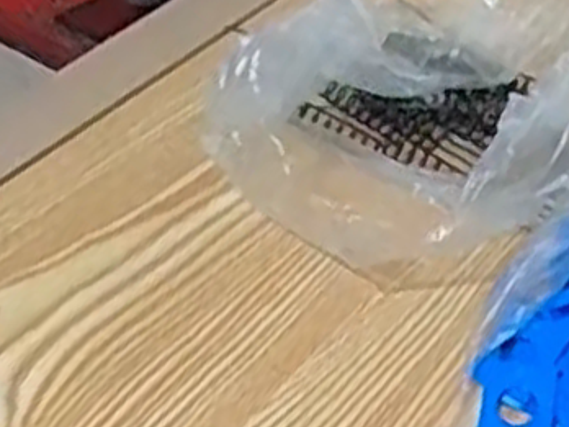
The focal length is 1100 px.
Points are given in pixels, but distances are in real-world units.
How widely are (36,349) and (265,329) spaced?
0.102 m

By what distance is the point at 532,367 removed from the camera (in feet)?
1.562

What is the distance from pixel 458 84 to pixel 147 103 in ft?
0.574

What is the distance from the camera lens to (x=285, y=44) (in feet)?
1.825

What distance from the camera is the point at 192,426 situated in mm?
479

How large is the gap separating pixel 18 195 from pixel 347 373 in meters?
0.207

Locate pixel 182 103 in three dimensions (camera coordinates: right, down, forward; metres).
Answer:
(-0.055, -0.061, 0.641)

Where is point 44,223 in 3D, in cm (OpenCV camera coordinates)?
(-11.7, 0.6, 57.6)

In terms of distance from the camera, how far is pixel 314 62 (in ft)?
1.866

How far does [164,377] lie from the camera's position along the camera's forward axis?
1.636ft

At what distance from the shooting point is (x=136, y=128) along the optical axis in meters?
0.626

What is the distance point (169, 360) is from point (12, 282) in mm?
94

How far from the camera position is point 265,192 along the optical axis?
54.0 cm

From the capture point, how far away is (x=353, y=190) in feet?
1.799

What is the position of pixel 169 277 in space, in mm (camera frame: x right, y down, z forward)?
(-54, 31, 545)

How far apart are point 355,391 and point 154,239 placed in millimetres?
140

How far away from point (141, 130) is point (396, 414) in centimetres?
23.6

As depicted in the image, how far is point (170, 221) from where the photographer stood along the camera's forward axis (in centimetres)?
57.5
